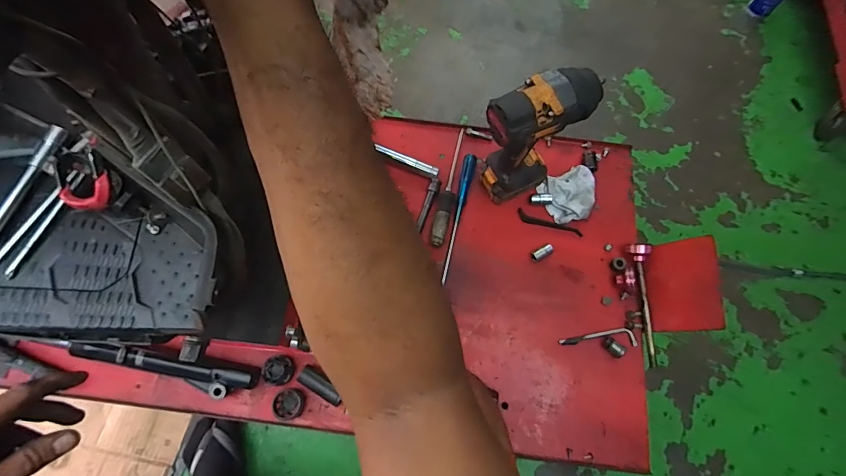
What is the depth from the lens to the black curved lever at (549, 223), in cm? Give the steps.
Edge pixels: (517, 212), (581, 237)
Physical span parallel to the image plane ≈ 13.0 cm
Span in the image = sqrt((581 - 517)^2 + (237 - 212)^2) = 69 px
Focal length ≈ 400 px
Distance from the camera = focal length * physical span / span in the image = 400 * 13.0 / 69 = 75.4 cm
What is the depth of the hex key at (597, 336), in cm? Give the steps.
Edge pixels: (558, 341), (637, 342)
Physical span parallel to the image plane ≈ 13.6 cm
Span in the image = sqrt((637 - 558)^2 + (342 - 341)^2) = 79 px
Distance from the camera = focal length * physical span / span in the image = 400 * 13.6 / 79 = 68.9 cm
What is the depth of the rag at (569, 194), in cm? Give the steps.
Edge pixels: (544, 207), (595, 187)
Physical span parallel to the image plane ≈ 10.5 cm
Span in the image = sqrt((595 - 544)^2 + (207 - 187)^2) = 55 px
Distance from the camera = focal length * physical span / span in the image = 400 * 10.5 / 55 = 76.4 cm
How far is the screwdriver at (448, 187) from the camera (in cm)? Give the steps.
Edge pixels: (462, 127), (435, 247)
Physical span parallel to the image plane ≈ 23.3 cm
Span in the image = sqrt((462 - 435)^2 + (247 - 127)^2) = 123 px
Distance from the camera = focal length * physical span / span in the image = 400 * 23.3 / 123 = 75.8 cm
